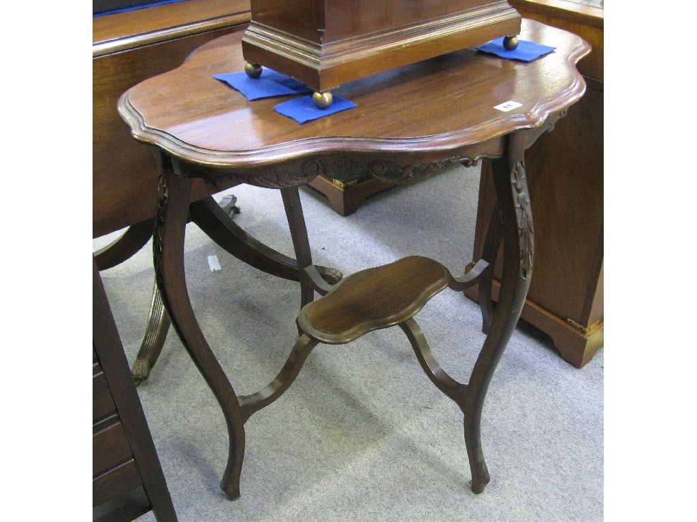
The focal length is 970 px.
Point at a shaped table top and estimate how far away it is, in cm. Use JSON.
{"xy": [369, 127], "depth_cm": 146.6}
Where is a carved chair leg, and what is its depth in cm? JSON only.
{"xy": [186, 317], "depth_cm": 163.8}
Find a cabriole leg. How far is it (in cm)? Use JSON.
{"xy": [506, 300], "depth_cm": 164.6}
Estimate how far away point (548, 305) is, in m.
2.155
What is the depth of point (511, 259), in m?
1.616
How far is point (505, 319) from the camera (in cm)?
166.0
